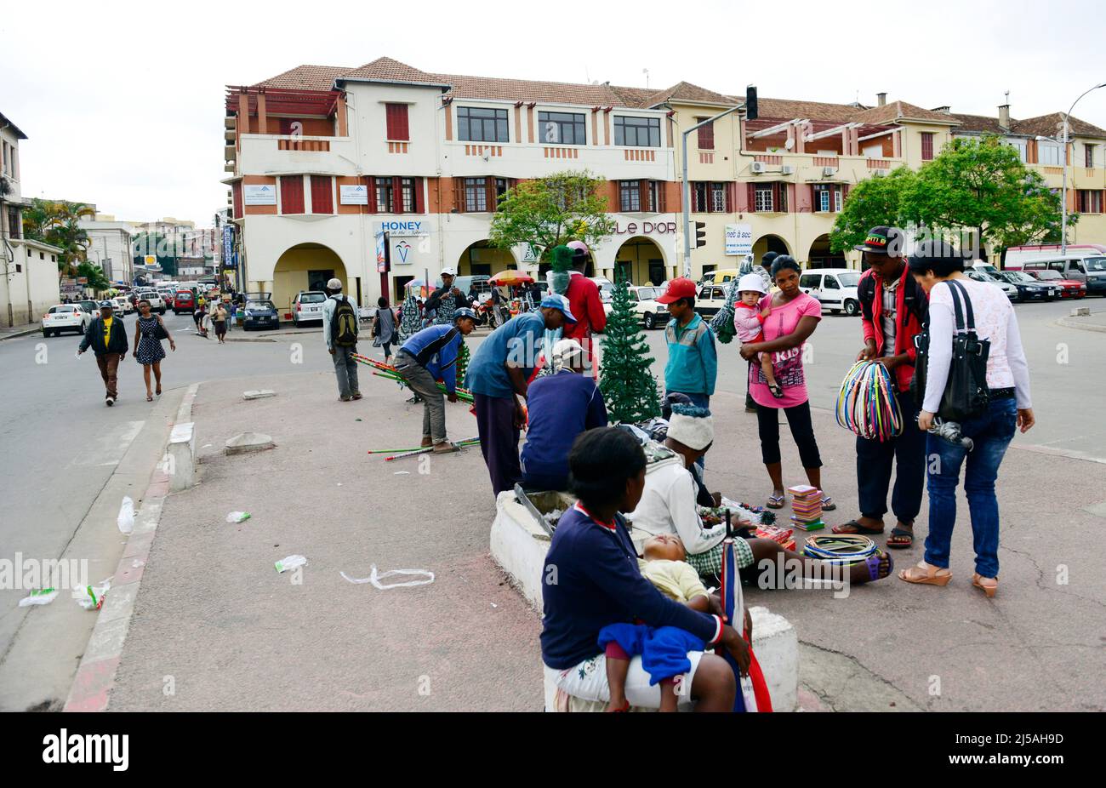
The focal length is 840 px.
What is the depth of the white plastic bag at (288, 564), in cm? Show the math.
Opposite edges: (274, 567), (306, 559)
Real span ≈ 22.9 cm
Apparent span = √((306 - 274)² + (567 - 559)²) = 33 px
Depth = focal length × real span / apparent span = 840 × 22.9 / 33 = 582.9 cm
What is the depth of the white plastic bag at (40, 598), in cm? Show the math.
Opposite edges: (20, 600), (57, 595)
Real span ≈ 25.0 cm
Apparent span = √((57 - 20)² + (600 - 595)²) = 37 px
Depth = focal length × real span / apparent span = 840 × 25.0 / 37 = 567.6 cm
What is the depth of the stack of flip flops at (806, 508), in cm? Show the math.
Opposite edges: (806, 484), (806, 531)
Real span ≈ 32.0 cm
Apparent span = 531 - 484 = 47 px
Depth = focal length × real span / apparent span = 840 × 32.0 / 47 = 571.9 cm
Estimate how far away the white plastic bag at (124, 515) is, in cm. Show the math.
Opposite edges: (132, 498), (122, 533)
Real span ≈ 29.0 cm
Apparent span = √((132 - 122)² + (533 - 498)²) = 36 px
Depth = focal length × real span / apparent span = 840 × 29.0 / 36 = 676.7 cm
